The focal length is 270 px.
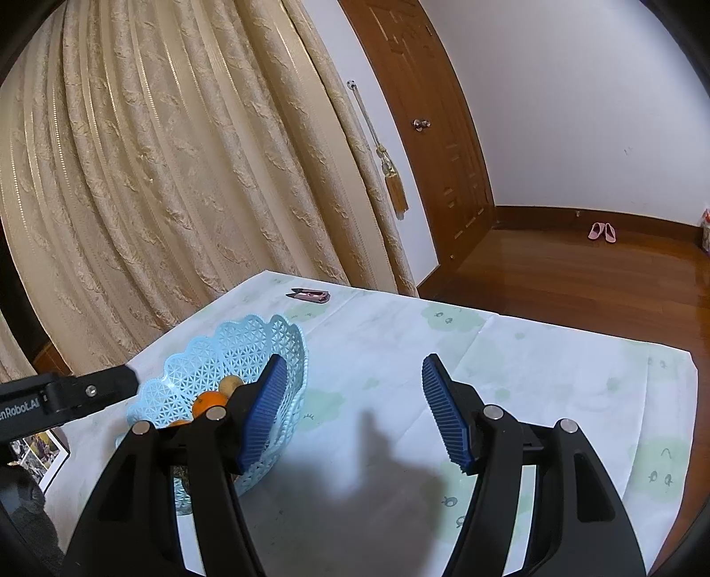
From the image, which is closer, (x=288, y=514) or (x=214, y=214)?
(x=288, y=514)

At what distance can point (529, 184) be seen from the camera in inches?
67.60

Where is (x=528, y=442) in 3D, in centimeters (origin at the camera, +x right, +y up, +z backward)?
(5.4, -4.6, -6.1)

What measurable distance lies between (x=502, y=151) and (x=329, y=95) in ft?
5.41

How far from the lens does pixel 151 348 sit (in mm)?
417

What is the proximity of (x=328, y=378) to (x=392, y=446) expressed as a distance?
0.309 ft

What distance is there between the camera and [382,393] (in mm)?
198

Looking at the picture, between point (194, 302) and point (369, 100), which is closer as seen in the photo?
point (194, 302)

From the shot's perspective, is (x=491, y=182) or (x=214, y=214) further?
(x=491, y=182)

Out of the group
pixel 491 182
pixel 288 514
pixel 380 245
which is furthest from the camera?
pixel 491 182

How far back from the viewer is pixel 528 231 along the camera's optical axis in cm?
184.4

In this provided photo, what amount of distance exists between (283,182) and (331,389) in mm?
714

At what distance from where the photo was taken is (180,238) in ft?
1.93

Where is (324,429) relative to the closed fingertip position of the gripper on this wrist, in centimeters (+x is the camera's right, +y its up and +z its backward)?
(-2.1, -6.7, -5.6)

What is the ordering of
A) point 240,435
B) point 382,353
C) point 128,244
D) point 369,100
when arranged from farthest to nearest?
point 369,100, point 128,244, point 382,353, point 240,435

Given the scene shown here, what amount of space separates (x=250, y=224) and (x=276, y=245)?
0.10 metres

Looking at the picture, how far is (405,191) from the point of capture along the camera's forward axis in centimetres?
128.4

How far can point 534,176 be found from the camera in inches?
64.68

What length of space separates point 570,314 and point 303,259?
1281mm

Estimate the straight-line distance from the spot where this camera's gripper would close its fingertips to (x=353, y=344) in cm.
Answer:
13.5

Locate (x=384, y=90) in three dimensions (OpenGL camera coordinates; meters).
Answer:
(0.167, 1.020, -1.109)

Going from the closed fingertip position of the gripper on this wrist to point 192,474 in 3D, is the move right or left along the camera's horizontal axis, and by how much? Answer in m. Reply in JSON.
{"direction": "left", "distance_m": 0.040}

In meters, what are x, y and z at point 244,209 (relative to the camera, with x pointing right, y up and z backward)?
(-0.318, 0.242, -0.741)

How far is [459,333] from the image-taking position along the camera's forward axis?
22.1 cm

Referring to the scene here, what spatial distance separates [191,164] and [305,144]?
371 millimetres

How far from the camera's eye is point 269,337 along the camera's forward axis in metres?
0.26

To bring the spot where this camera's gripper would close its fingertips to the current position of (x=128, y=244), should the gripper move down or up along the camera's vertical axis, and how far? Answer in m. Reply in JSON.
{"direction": "up", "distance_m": 0.147}
